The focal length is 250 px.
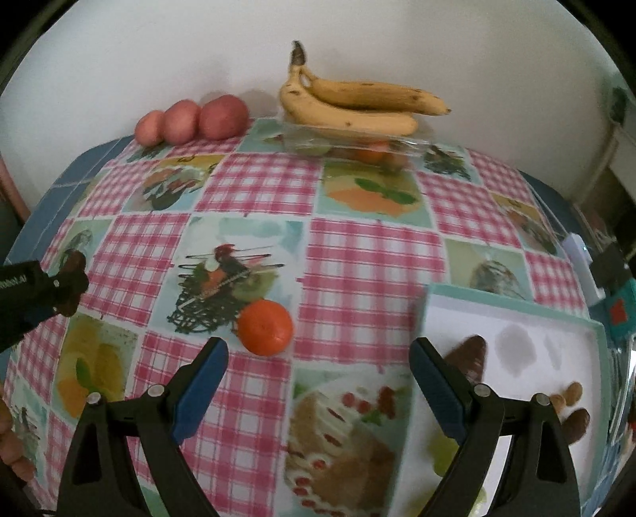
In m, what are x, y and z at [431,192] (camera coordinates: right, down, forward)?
(0.132, -0.094, 0.250)

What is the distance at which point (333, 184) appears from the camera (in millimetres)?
245

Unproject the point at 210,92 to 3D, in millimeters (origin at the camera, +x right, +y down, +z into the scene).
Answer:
(-193, -328, 319)

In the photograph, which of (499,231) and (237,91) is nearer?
(499,231)

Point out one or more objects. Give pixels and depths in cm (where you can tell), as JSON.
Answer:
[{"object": "tangerine", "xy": [265, 327], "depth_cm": 14.1}, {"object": "apples", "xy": [191, 119], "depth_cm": 28.8}, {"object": "clear plastic container", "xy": [358, 145]}]

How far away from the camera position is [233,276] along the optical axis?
0.189m

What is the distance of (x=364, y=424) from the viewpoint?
0.135 m

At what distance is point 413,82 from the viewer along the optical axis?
0.275 meters

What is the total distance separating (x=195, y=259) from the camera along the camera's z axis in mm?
196

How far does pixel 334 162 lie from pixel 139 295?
0.255 meters

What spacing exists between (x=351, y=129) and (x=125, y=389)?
0.318m

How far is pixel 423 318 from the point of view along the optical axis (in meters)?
0.142

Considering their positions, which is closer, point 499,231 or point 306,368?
point 306,368

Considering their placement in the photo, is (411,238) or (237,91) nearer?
(411,238)

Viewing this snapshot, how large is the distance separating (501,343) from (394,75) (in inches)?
15.33

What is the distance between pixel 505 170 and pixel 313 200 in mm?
378

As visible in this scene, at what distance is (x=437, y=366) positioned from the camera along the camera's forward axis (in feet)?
0.263

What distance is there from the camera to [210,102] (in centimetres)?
27.7
